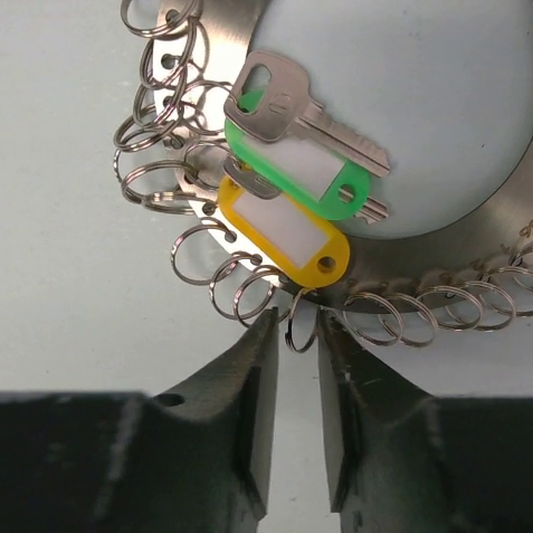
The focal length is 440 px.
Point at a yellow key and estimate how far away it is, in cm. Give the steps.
Position in the image: (304, 245)
Edge pixels: (246, 191), (340, 278)
Size in pixels = √((340 - 246)² + (278 - 191)²) = 128 px
Physical size ≈ 4.1 cm
Distance = focal length × physical size / size in pixels = 440 × 4.1 / 128 = 14.1 cm
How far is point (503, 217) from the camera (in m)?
0.139
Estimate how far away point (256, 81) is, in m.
0.129
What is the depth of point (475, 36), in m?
0.121
